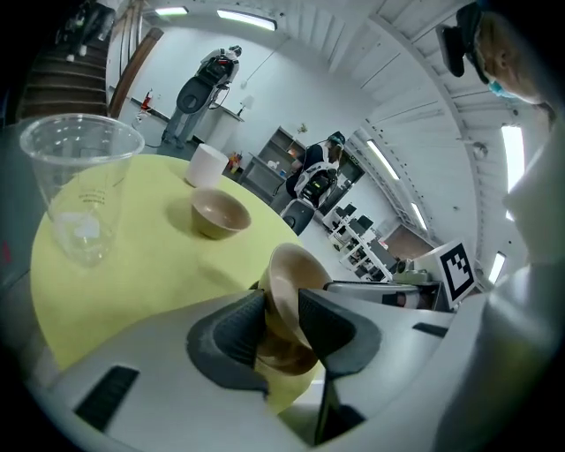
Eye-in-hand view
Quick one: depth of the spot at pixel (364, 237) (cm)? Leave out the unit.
295.0

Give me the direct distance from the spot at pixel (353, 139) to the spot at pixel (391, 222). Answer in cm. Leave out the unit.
359.6

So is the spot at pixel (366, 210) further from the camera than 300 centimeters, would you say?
yes

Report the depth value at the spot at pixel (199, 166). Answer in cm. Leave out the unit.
25.6

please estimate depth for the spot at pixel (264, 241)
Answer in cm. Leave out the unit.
31.9

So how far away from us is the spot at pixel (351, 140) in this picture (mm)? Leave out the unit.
3113

